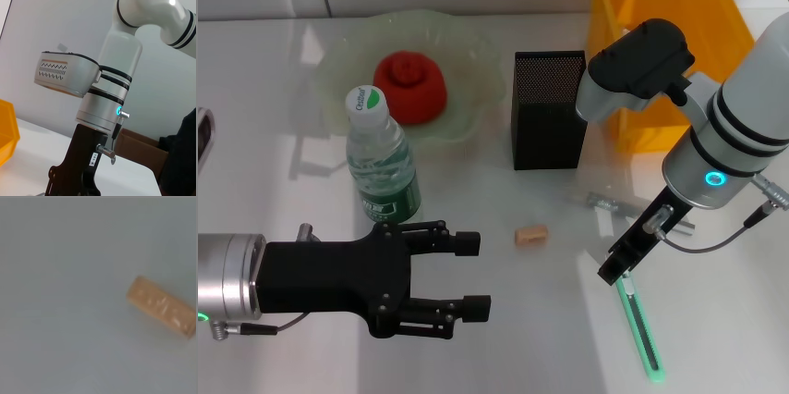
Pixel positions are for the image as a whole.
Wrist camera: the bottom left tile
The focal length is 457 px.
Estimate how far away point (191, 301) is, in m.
0.209
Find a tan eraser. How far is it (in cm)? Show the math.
Position in the image: (164, 307)
Endpoints: (156, 318), (171, 295)
Size in pixels = sqrt((171 - 156)**2 + (318 - 295)**2) = 27 px
Real size ~ 1.2 cm
Depth = focal length * real size / size in pixels = 457 * 1.2 / 27 = 20.3 cm
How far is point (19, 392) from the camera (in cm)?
21.4
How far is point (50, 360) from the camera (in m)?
0.215
